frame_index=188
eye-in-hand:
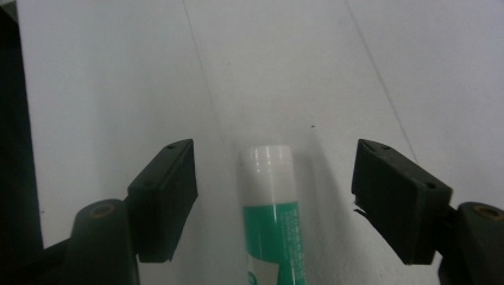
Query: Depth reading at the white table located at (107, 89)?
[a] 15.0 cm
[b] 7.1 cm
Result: [a] 15.0 cm
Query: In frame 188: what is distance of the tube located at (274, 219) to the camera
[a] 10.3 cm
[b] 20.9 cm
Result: [a] 10.3 cm
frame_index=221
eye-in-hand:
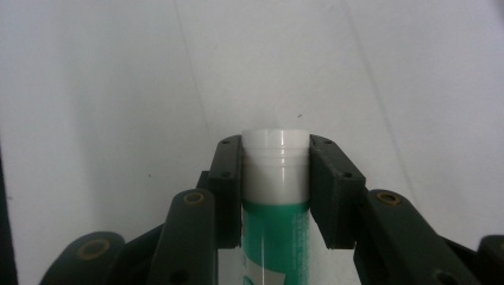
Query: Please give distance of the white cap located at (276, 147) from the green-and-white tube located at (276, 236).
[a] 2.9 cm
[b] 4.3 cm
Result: [a] 2.9 cm
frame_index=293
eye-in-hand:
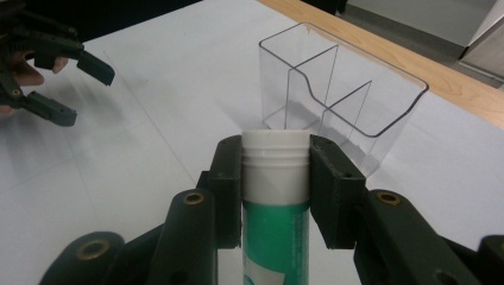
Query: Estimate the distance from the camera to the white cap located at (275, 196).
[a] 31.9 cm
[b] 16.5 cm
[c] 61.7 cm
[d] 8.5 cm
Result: [d] 8.5 cm
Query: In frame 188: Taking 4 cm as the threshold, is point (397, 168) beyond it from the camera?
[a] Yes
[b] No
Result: [a] Yes
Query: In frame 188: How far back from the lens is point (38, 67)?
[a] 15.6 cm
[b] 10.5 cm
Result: [a] 15.6 cm
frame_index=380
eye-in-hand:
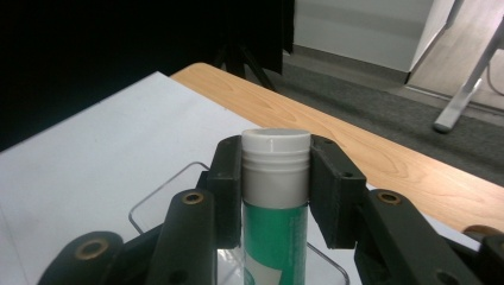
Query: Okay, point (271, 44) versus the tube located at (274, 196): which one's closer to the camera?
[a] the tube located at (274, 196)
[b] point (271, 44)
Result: [a] the tube located at (274, 196)
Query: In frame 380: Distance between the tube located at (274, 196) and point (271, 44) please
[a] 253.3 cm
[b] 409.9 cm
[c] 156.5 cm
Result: [c] 156.5 cm
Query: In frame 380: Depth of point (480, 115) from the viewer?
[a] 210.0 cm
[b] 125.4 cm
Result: [b] 125.4 cm
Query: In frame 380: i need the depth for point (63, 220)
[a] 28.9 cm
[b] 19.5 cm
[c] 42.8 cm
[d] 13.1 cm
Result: [a] 28.9 cm
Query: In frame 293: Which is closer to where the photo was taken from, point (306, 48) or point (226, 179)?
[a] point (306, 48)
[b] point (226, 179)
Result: [b] point (226, 179)
